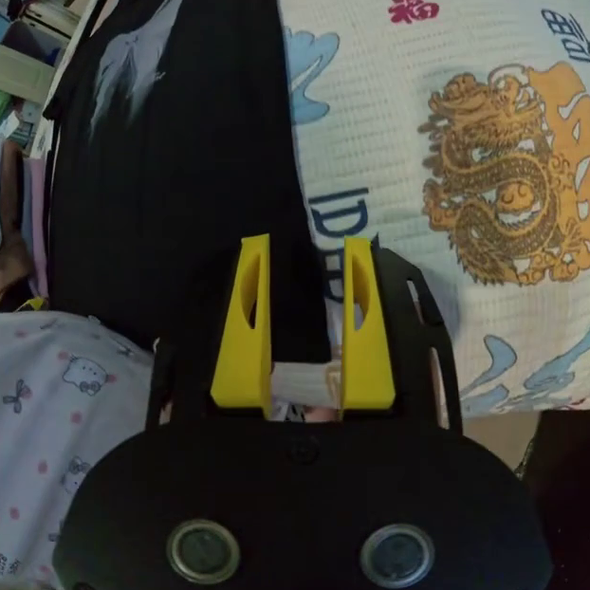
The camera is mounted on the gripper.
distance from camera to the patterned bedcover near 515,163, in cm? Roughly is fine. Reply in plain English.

Depth: 21 cm.

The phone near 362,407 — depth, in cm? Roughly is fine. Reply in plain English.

The camera can't see the phone from here.

